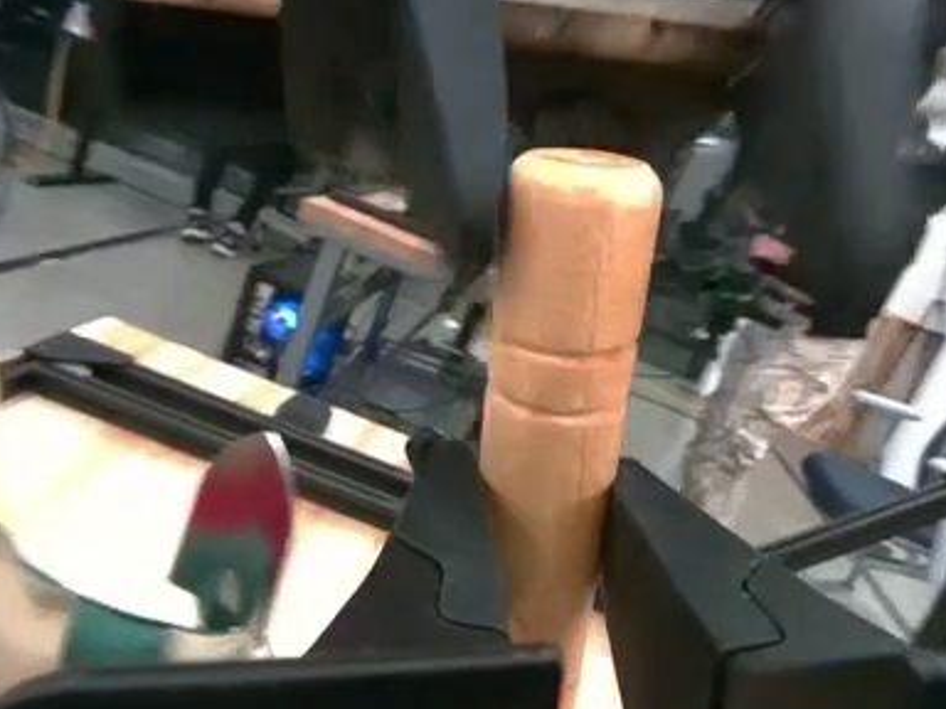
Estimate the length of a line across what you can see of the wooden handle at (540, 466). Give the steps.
Actual span ≈ 1.6 cm
Edges: (480, 458), (614, 477)
Span in the image = sqrt((614 - 480)^2 + (477 - 458)^2) = 135 px
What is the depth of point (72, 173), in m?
4.142
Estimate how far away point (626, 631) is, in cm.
9.0
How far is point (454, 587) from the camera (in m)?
0.069
